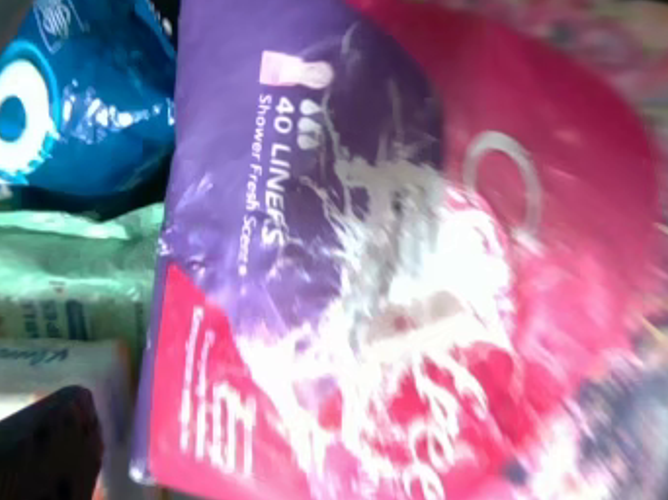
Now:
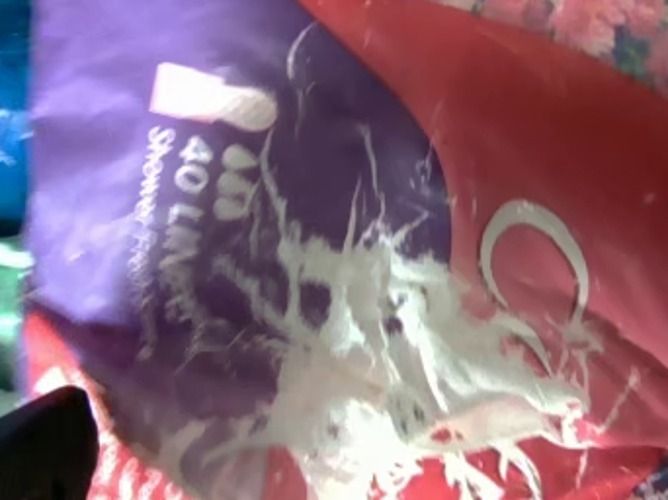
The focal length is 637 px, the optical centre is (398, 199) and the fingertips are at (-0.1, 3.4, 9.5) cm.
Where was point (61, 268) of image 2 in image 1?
[195, 201]
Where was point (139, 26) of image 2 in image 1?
[250, 30]
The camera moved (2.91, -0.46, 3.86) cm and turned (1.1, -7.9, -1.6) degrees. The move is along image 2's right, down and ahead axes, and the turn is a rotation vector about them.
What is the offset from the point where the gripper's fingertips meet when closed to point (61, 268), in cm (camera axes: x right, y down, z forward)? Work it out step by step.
Same point in image 1: (195, 201)
Lens distortion: small
With the camera's turn undone = (195, 201) rotated by (-1.1, 7.9, 1.6) degrees = (288, 209)
Shift in x = 288 − 61 = 227 px
Pixels from centre = 288 − 398 = -110 px
Depth = (focal length × move right − pixels from centre × move ahead) / shift = (637 × 2.91 − (-110) × 3.86) / 227 = (1853.67 − (-424.6)) / 227 = 2278.27 / 227 = 10.0 cm
Right of the camera = (x − centre x) × depth / focal length = (61 − 398) × 10.0 / 637 = -5.3 cm
Down from the camera = (y − centre y) × depth / focal length = (268 − 199) × 10.0 / 637 = 1.1 cm
Offset = (right, down, depth) − fingertips = (-5.3, 1.1, 10.0) − (-0.1, 3.4, 9.5) = (-5.2, -2.3, 0.5) cm
Between the fingers? no
